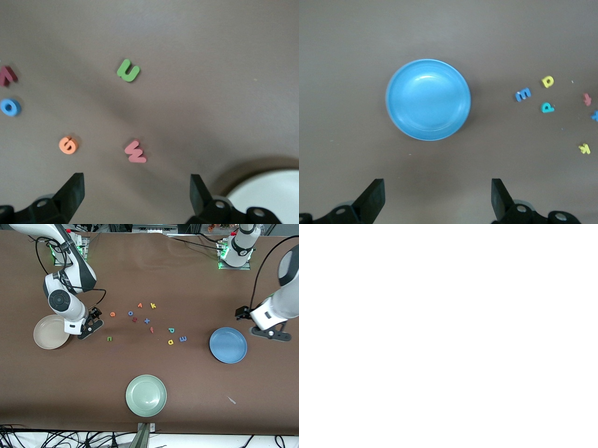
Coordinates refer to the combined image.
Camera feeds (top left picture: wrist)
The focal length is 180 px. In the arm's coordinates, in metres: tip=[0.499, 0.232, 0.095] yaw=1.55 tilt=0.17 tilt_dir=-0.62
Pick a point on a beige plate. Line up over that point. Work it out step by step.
Beige plate: at (275, 196)
Going straight down, the gripper lands at: (148, 137)
Error right in the picture ~ 0.185 m
Error up in the picture ~ -0.085 m
Picture right, in the arm's axes = (cos(yaw), sin(yaw)) = (cos(1.55), sin(1.55)) = (0.021, 1.000)
Picture up, in the arm's axes = (-sin(yaw), cos(yaw)) = (-1.000, 0.021)
Move = error right * picture right + error up * picture up = 0.185 * (0.021, 1.000) + (-0.085) * (-1.000, 0.021) = (0.089, 0.183) m
Target = tip + move = (0.499, 0.232) + (0.089, 0.183) = (0.588, 0.415) m
Distance to move = sqrt(0.089**2 + 0.183**2) = 0.203 m
Lined up before moving (within 0.02 m)? 0.203 >= 0.02, so no
